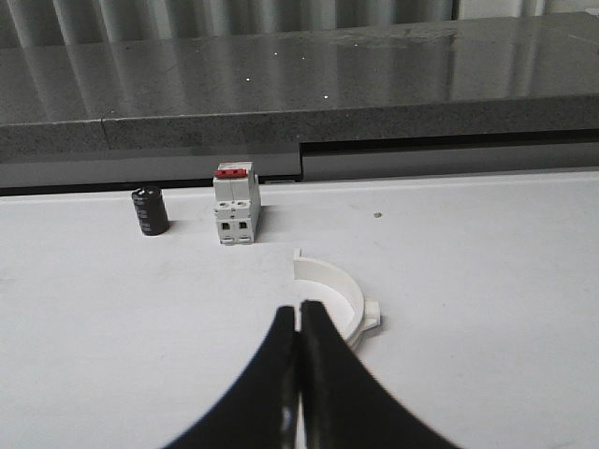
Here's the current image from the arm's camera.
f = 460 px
which farther the spot at (557, 121) vs the spot at (268, 384) = spot at (557, 121)
depth reading for the spot at (100, 419) (cm) = 30
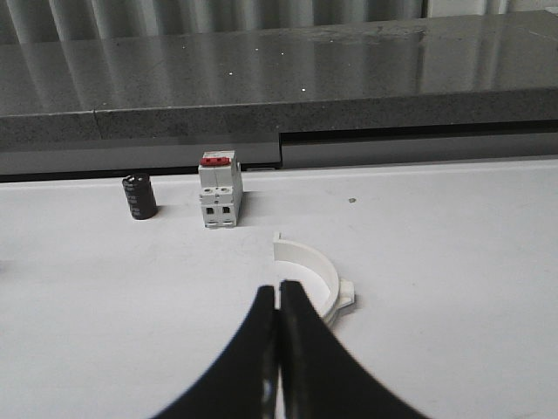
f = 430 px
which farther the spot at (253, 353) vs the spot at (104, 181) = spot at (104, 181)
depth reading for the spot at (527, 303) (cm) = 34
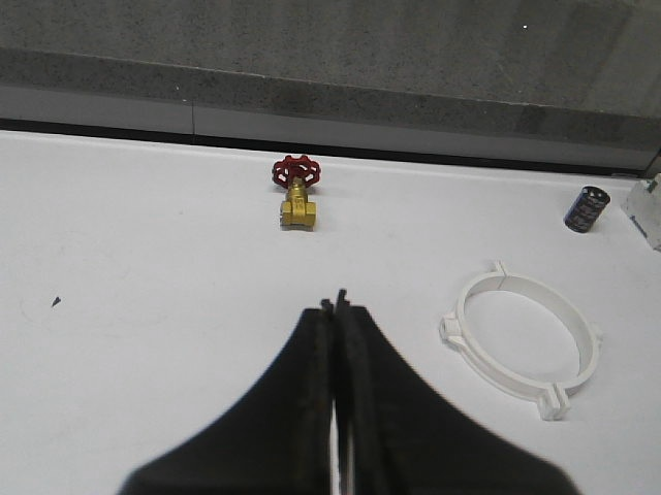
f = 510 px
which farther the spot at (444, 413) vs the spot at (497, 169) = spot at (497, 169)
depth reading for the spot at (216, 155) (cm) = 58
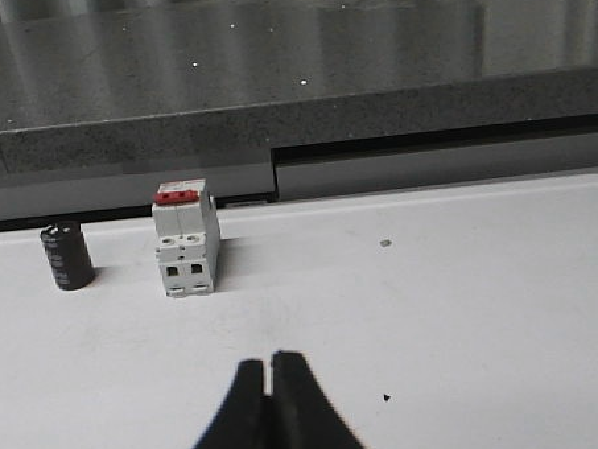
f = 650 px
which farther the spot at (328, 131) vs the spot at (186, 196) = spot at (328, 131)
depth reading for the spot at (225, 180) (cm) = 57
